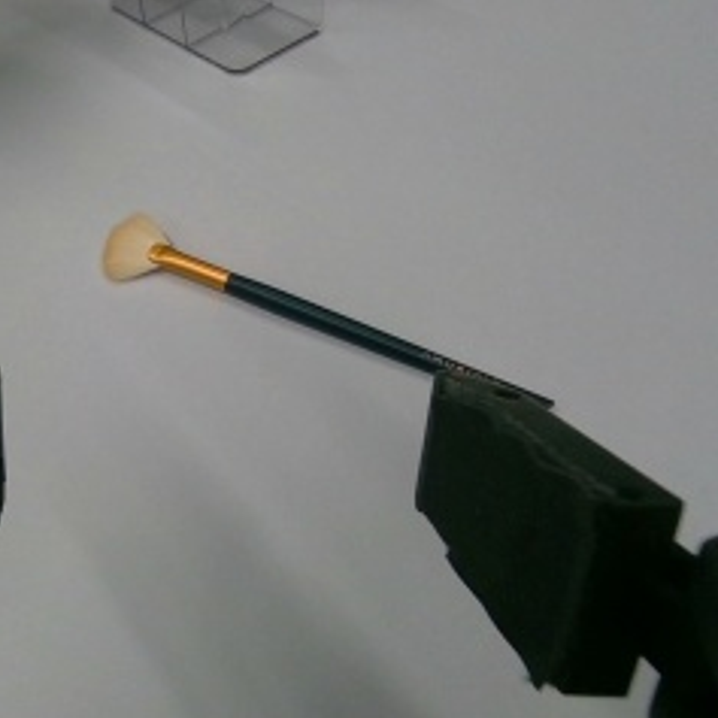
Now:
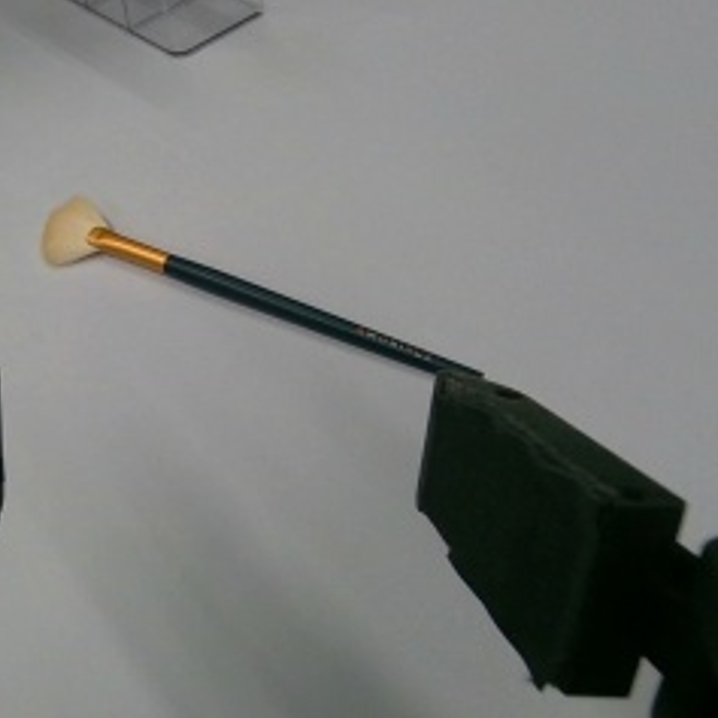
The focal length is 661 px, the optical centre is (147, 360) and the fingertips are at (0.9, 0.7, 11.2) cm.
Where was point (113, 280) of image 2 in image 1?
[172, 296]
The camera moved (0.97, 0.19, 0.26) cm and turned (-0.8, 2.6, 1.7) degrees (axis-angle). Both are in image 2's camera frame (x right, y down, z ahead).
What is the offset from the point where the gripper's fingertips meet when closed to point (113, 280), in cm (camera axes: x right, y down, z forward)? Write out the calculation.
In image 1: (172, 296)
Lens distortion: small
With the camera's turn undone = (172, 296) rotated by (0.8, -2.6, -1.7) degrees = (140, 286)
Disparity in x = 140 - 113 = 27 px
Pixels from centre = 140 - 147 = -7 px
Depth = (focal length * move right - pixels from centre * move ahead) / disparity = (661 * 0.97 - (-7) * 0.26) / 27 = (641.17 - (-1.82)) / 27 = 642.99 / 27 = 23.8 cm
Right of the camera = (x - centre x) * depth / focal length = (113 - 147) * 23.8 / 661 = -1.2 cm
Down from the camera = (y - centre y) * depth / focal length = (280 - 360) * 23.8 / 661 = -2.9 cm
Offset = (right, down, depth) - fingertips = (-1.2, -2.9, 23.8) - (0.9, 0.7, 11.2) = (-2.1, -3.6, 12.6) cm
Between the fingers? no
